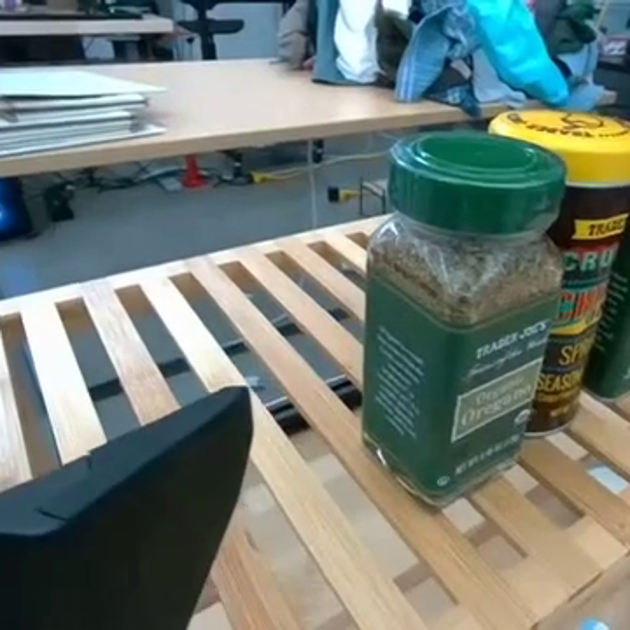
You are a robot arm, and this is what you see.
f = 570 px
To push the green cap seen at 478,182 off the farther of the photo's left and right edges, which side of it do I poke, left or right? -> right
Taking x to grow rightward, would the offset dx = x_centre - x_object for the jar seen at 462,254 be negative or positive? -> negative
